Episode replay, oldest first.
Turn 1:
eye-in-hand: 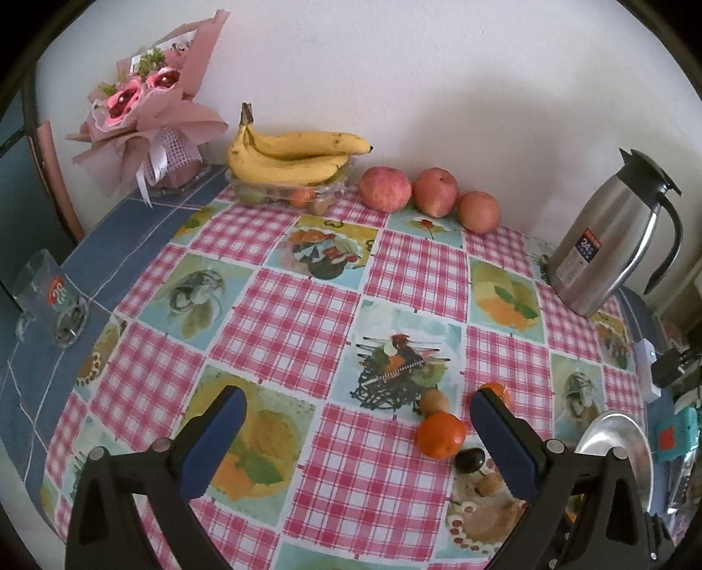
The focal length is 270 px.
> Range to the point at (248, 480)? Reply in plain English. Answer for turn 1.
The point at (248, 480) appears at a camera distance of 173 mm.
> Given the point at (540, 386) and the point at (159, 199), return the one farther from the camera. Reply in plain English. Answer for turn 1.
Of the pair the point at (540, 386) and the point at (159, 199), the one farther out is the point at (159, 199).
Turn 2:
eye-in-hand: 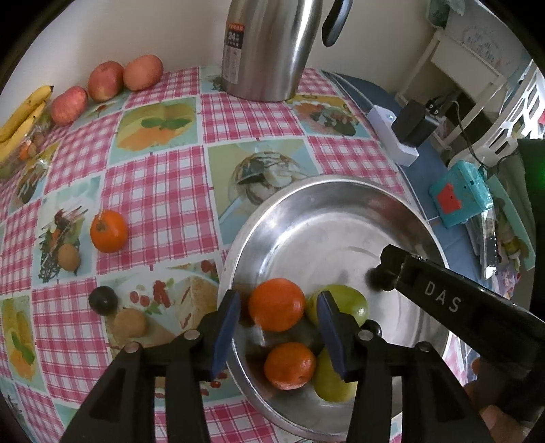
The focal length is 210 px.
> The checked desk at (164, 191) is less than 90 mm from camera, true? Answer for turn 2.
No
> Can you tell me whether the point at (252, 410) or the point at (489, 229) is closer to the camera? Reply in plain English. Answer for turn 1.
Between the point at (252, 410) and the point at (489, 229), the one more in the foreground is the point at (252, 410).
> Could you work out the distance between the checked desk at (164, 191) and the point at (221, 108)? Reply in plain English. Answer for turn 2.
Taking depth into account, the checked desk at (164, 191) and the point at (221, 108) are 144 mm apart.
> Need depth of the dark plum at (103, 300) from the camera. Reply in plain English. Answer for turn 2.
The dark plum at (103, 300) sits 116 mm from the camera.
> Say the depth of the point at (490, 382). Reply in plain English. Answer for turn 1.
Measured from the camera, the point at (490, 382) is 223 mm away.
